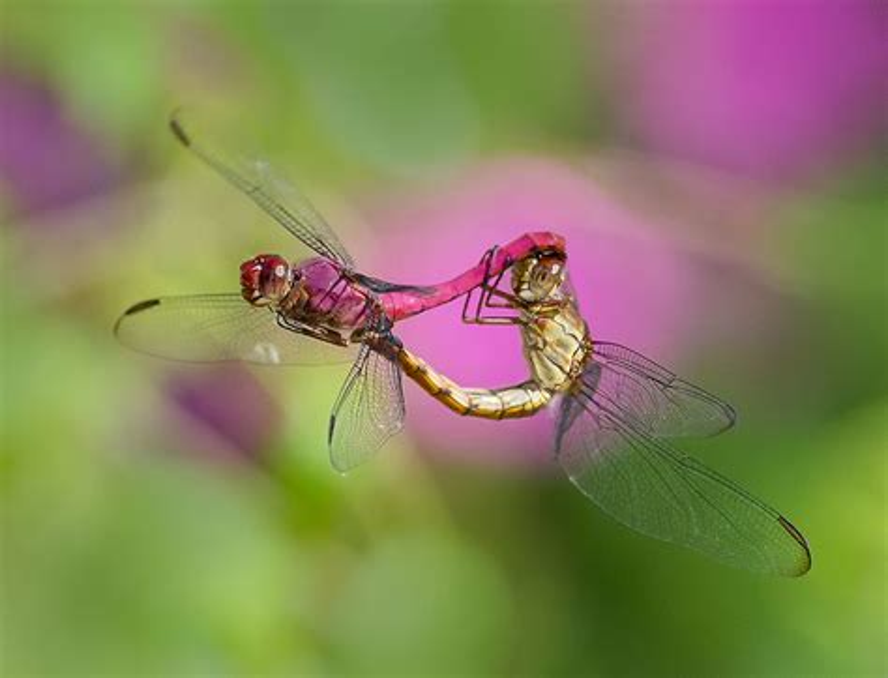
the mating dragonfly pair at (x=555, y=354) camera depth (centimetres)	27.4
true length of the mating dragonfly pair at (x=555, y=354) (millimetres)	93
